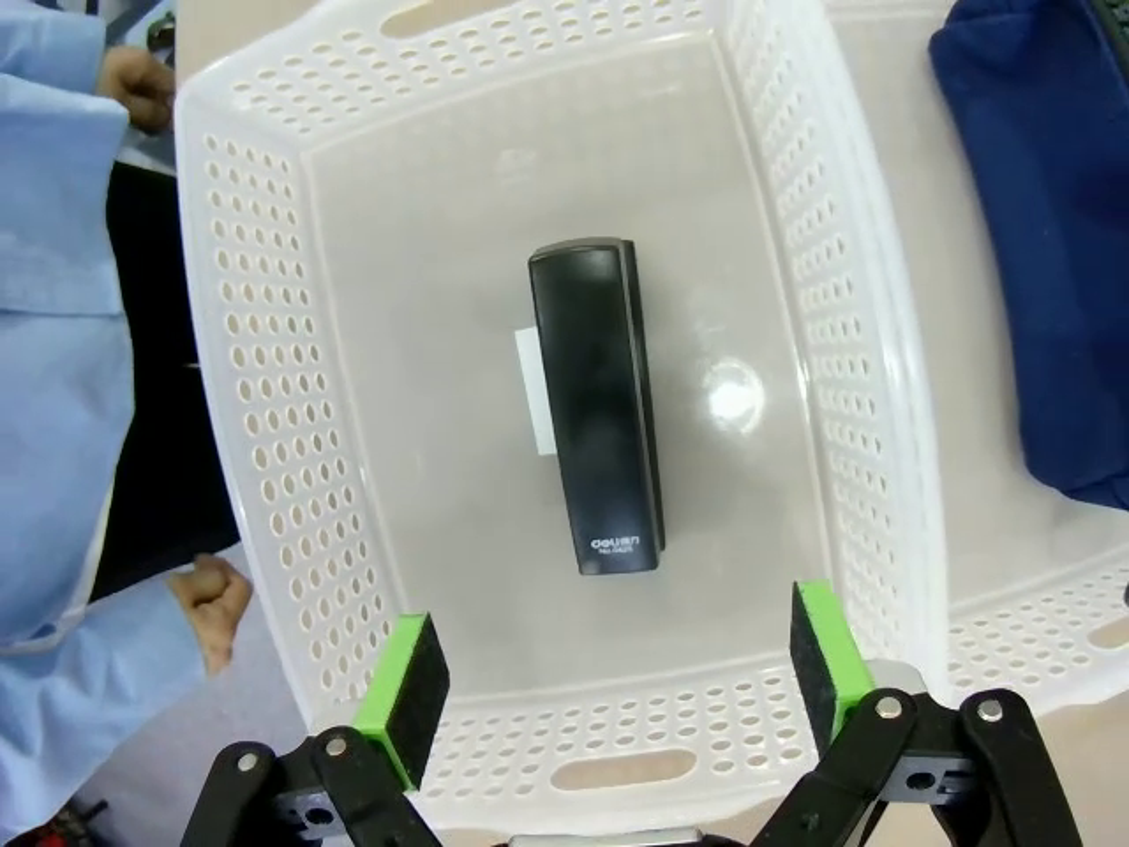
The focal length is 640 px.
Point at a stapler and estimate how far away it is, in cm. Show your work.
Location: (598, 429)
Edge pixels: (578, 240), (622, 572)
Apparent size = √((622 - 578)² + (572 - 240)²) = 335 px
Physical size ≈ 11.0 cm
Distance = focal length · physical size / apparent size = 640 · 11.0 / 335 = 21.0 cm
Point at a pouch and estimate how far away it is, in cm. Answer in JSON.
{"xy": [1050, 232], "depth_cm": 18.0}
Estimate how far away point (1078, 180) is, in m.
0.16
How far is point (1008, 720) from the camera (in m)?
0.08
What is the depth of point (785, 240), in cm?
22.3
